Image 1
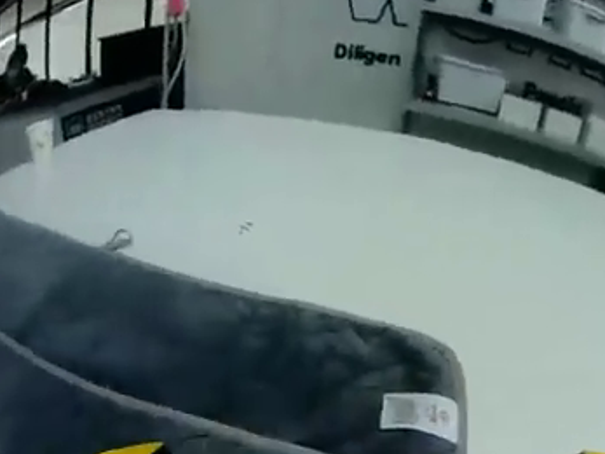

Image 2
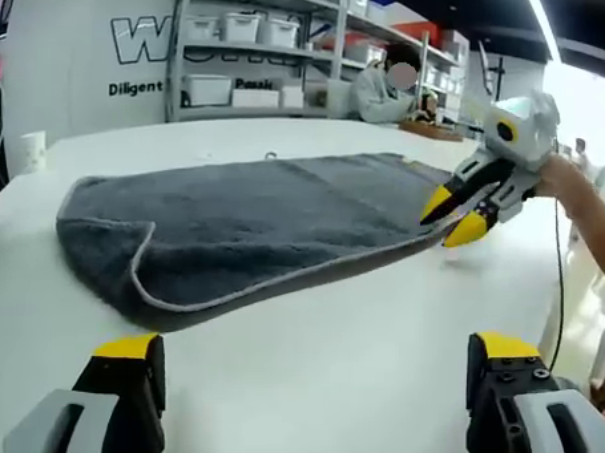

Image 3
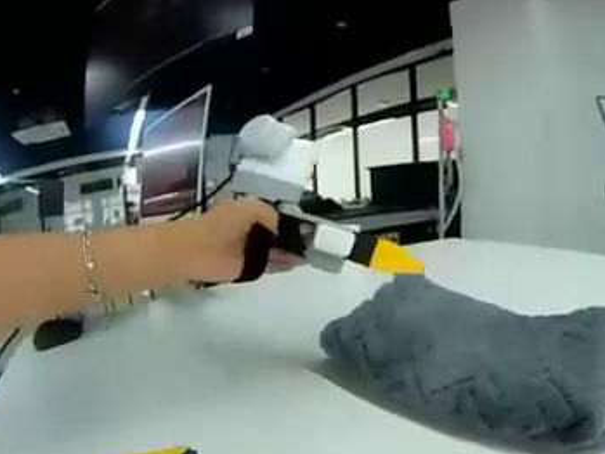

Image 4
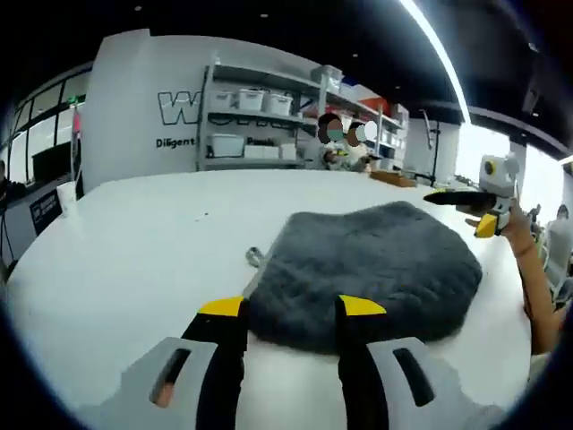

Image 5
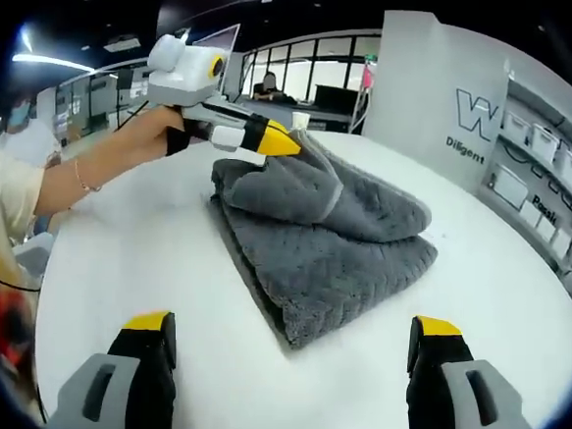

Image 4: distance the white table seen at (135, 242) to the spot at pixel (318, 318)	280 millimeters
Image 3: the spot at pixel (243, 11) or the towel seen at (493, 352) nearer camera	the towel seen at (493, 352)
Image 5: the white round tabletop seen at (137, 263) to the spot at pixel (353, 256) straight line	229 millimeters
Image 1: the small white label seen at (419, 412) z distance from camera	191 millimeters
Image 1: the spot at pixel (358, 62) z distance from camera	2359 millimeters
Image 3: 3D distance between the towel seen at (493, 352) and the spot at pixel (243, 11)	566 millimeters
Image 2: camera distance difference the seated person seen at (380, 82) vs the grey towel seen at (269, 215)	1173 millimeters
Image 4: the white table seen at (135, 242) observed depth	222 millimeters
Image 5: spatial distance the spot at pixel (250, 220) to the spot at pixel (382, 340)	185 millimeters
